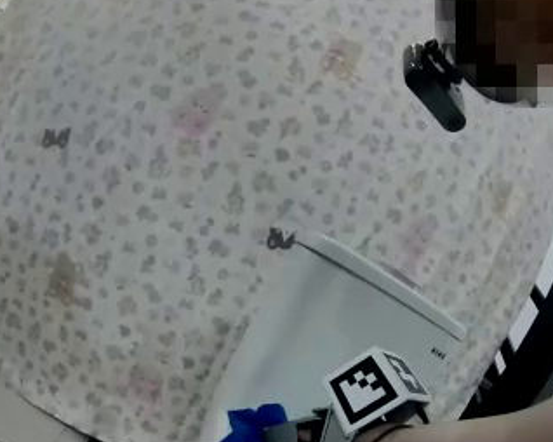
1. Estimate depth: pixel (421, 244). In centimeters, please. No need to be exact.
Roughly 63 cm from the viewpoint.
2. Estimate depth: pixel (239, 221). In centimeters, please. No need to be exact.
Roughly 55 cm from the viewpoint.
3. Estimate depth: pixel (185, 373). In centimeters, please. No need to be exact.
Roughly 52 cm from the viewpoint.
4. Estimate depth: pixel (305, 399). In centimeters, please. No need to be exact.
Roughly 34 cm from the viewpoint.
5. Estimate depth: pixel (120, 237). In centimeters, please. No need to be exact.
Roughly 52 cm from the viewpoint.
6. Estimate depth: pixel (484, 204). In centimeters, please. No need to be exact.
Roughly 67 cm from the viewpoint.
